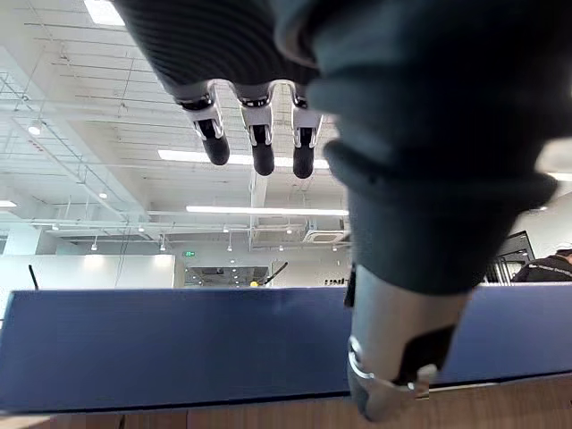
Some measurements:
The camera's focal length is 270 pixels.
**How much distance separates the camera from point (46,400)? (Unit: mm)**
110 mm.

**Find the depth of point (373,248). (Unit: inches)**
2.6 in.

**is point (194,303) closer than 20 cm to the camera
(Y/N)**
Y.

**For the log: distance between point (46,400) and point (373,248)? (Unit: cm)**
14.6 cm.

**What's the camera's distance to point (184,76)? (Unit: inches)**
3.1 in.

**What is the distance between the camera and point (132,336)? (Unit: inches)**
5.0 in.

